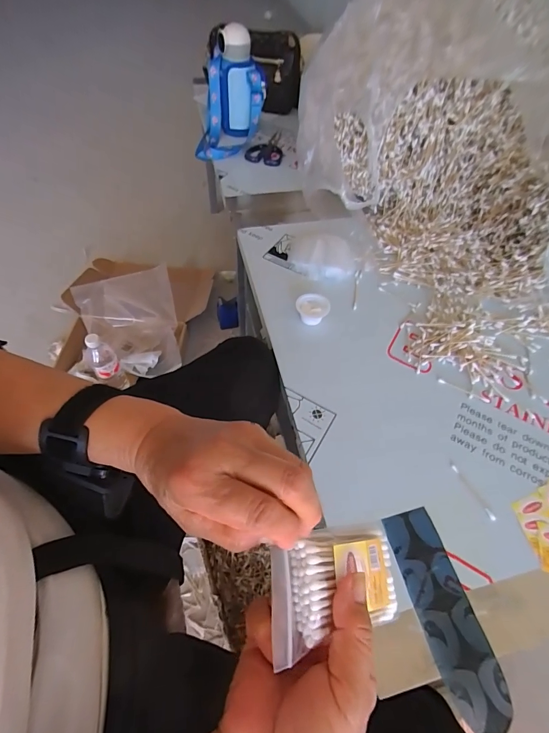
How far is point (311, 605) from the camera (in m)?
0.207
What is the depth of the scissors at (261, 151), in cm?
90.8
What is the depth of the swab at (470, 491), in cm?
43.8
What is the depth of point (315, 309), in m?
0.568
